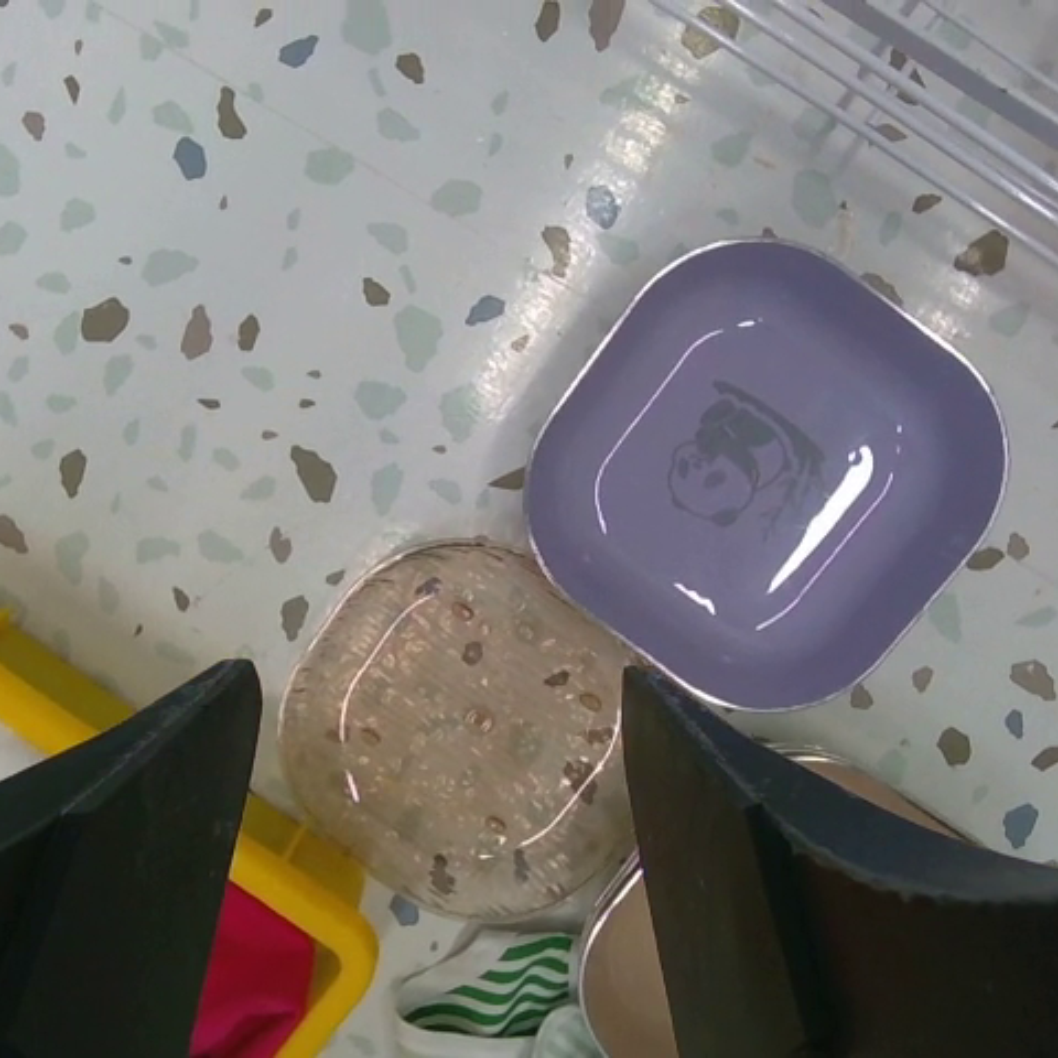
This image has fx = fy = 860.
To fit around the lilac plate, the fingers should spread 144 mm.
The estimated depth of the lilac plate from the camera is 325 mm.
